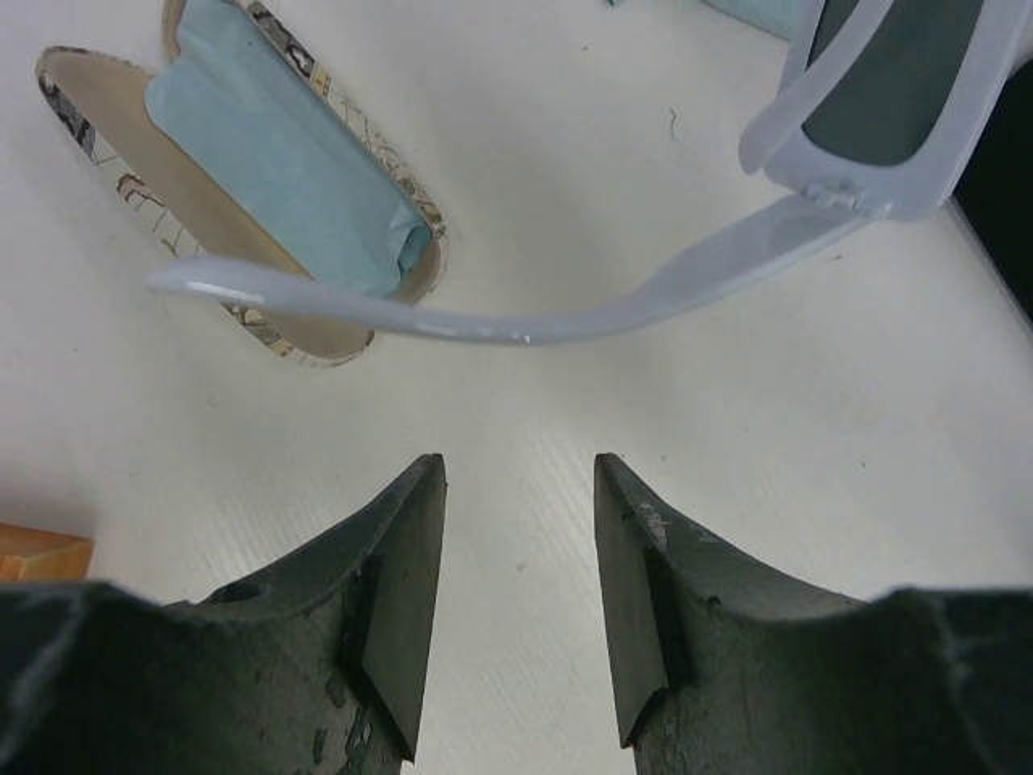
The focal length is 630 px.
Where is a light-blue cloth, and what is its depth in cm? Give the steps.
Location: (234, 105)
Opposite edges: (181, 48), (404, 272)
Apparent size = √((404 - 181)² + (272 - 48)²) = 316 px
True size ≈ 13.3 cm
Depth = focal length × true size / apparent size = 630 × 13.3 / 316 = 26.5 cm
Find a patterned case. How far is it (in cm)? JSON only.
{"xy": [134, 192], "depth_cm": 22.6}
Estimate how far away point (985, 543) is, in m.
0.327
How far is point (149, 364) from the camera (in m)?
0.268
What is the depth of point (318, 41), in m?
0.295
